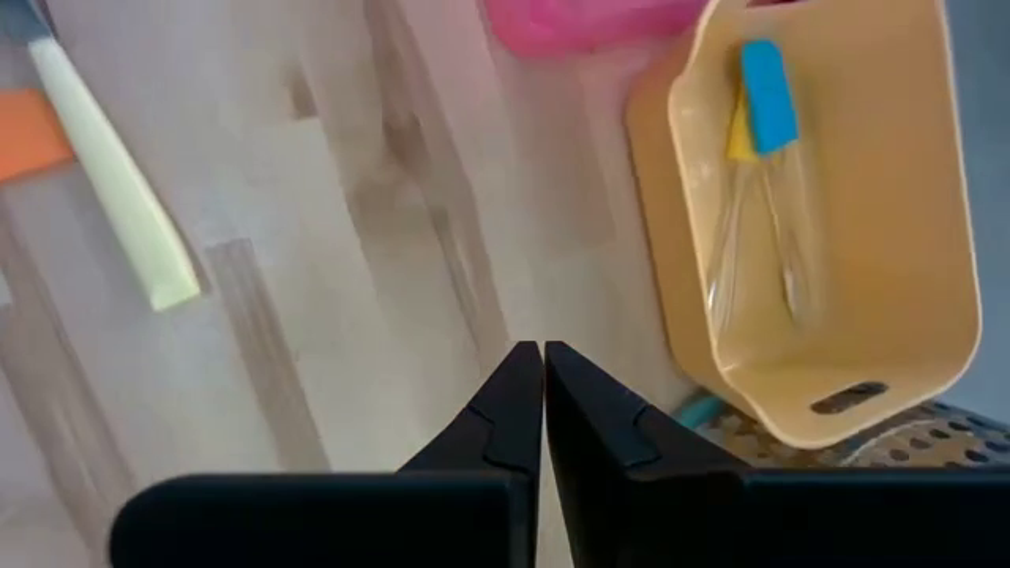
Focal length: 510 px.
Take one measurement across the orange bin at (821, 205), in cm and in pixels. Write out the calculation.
Real span ≈ 15.2 cm
Opposite edges: (649, 238), (968, 201)
Span in the image = sqrt((968 - 649)^2 + (238 - 201)^2) = 321 px
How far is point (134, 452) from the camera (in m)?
0.211
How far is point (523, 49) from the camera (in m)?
0.256
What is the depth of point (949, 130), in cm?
24.4
